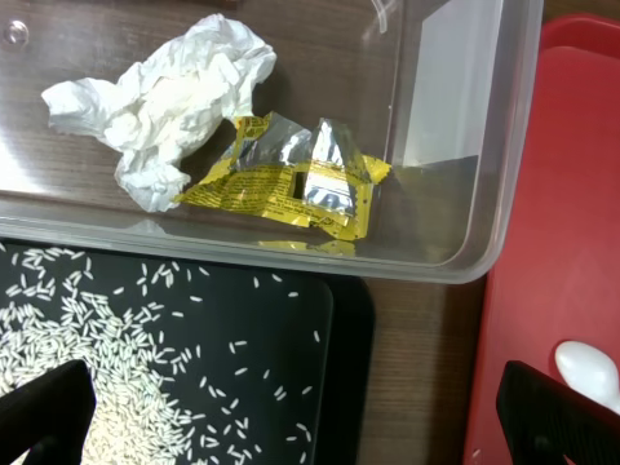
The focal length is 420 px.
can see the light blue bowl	Nope.
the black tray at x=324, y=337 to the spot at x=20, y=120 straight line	7.7 inches.
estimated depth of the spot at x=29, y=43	8.1 inches.
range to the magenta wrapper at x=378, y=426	Not in this picture.
